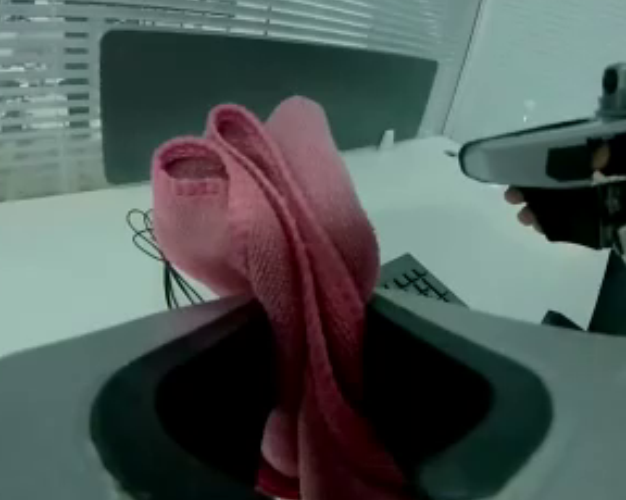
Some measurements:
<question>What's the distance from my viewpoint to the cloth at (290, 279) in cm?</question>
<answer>~9.2 centimetres</answer>
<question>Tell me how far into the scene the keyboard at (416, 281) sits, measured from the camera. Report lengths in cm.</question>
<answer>~44.0 centimetres</answer>
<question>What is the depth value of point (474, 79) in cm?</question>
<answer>~89.3 centimetres</answer>
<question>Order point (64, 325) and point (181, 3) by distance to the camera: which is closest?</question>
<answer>Point (64, 325)</answer>
